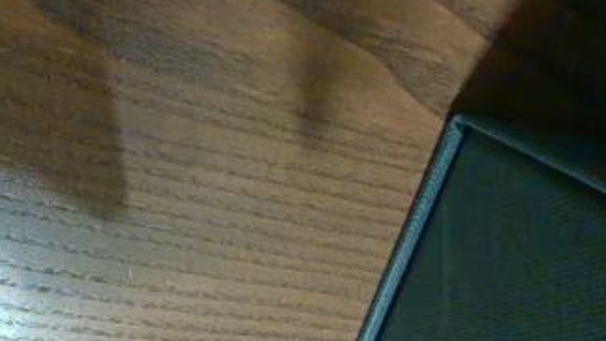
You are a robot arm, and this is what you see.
measured depth of the surface at x=126, y=227 ... 4.4 in.
Euclidean distance the surface at x=588, y=85 to the surface at x=423, y=14 ... 2.2 in.
camera-to-surface at x=175, y=32 distance ... 4.0 in.
range the surface at x=126, y=227 to the surface at x=261, y=317 ... 1.6 in.
depth reading for the surface at x=359, y=103 ... 4.9 in.
the surface at x=423, y=14 distance from lens ... 4.8 in.
camera-to-surface at x=261, y=317 distance ... 5.4 in.
the surface at x=406, y=109/the surface at x=588, y=85 closer to camera ... The surface at x=406, y=109.
